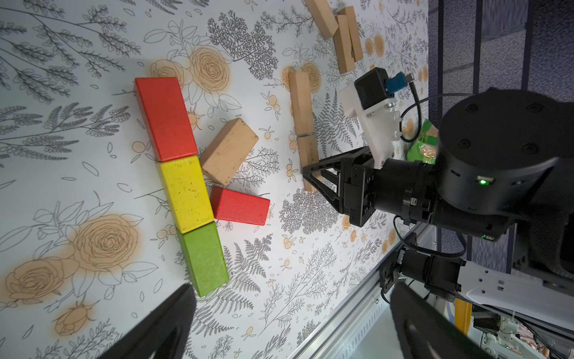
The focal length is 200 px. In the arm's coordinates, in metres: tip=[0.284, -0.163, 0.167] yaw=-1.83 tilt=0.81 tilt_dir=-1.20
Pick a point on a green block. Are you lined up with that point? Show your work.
Green block: pixel (200, 243)
Spot straight below the gripper: (206, 234)
Error right in the picture ≈ -0.005 m
Error up in the picture ≈ -0.008 m
Picture right, in the arm's axes = (cos(yaw), sin(yaw)) = (cos(-1.83), sin(-1.83)) = (-0.256, -0.967)
Picture up, in the arm's axes = (-sin(yaw), cos(yaw)) = (0.967, -0.256)
Move = error right × picture right + error up × picture up = -0.005 × (-0.256, -0.967) + (-0.008) × (0.967, -0.256) = (-0.006, 0.007) m
Target = tip + move = (0.284, -0.163) + (-0.006, 0.007) = (0.278, -0.156) m
Length of the move = √((-0.006)² + 0.007²) = 0.009 m
Lined up (within 0.02 m)? 0.009 < 0.02, so yes
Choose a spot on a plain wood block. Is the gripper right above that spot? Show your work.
Plain wood block: pixel (230, 147)
Spot straight below the gripper: (206, 234)
Error right in the picture ≈ 0.022 m
Error up in the picture ≈ 0.075 m
Picture right, in the arm's axes = (cos(yaw), sin(yaw)) = (cos(-1.83), sin(-1.83)) = (-0.256, -0.967)
Picture up, in the arm's axes = (-sin(yaw), cos(yaw)) = (0.967, -0.256)
Move = error right × picture right + error up × picture up = 0.022 × (-0.256, -0.967) + 0.075 × (0.967, -0.256) = (0.067, -0.040) m
Target = tip + move = (0.284, -0.163) + (0.067, -0.040) = (0.351, -0.203) m
Length of the move = √(0.067² + (-0.040)²) = 0.078 m
Lined up (within 0.02 m)? 0.078 ≥ 0.02, so no
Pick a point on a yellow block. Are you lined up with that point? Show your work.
Yellow block: pixel (180, 172)
Spot straight below the gripper: (206, 234)
Error right in the picture ≈ -0.021 m
Error up in the picture ≈ 0.053 m
Picture right, in the arm's axes = (cos(yaw), sin(yaw)) = (cos(-1.83), sin(-1.83)) = (-0.256, -0.967)
Picture up, in the arm's axes = (-sin(yaw), cos(yaw)) = (0.967, -0.256)
Move = error right × picture right + error up × picture up = -0.021 × (-0.256, -0.967) + 0.053 × (0.967, -0.256) = (0.057, 0.007) m
Target = tip + move = (0.284, -0.163) + (0.057, 0.007) = (0.341, -0.156) m
Length of the move = √(0.057² + 0.007²) = 0.057 m
Lined up (within 0.02 m)? 0.057 ≥ 0.02, so no
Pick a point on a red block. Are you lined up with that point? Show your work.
Red block: pixel (158, 92)
Spot straight below the gripper: (206, 234)
Error right in the picture ≈ -0.036 m
Error up in the picture ≈ 0.110 m
Picture right, in the arm's axes = (cos(yaw), sin(yaw)) = (cos(-1.83), sin(-1.83)) = (-0.256, -0.967)
Picture up, in the arm's axes = (-sin(yaw), cos(yaw)) = (0.967, -0.256)
Move = error right × picture right + error up × picture up = -0.036 × (-0.256, -0.967) + 0.110 × (0.967, -0.256) = (0.116, 0.007) m
Target = tip + move = (0.284, -0.163) + (0.116, 0.007) = (0.400, -0.156) m
Length of the move = √(0.116² + 0.007²) = 0.116 m
Lined up (within 0.02 m)? 0.116 ≥ 0.02, so no
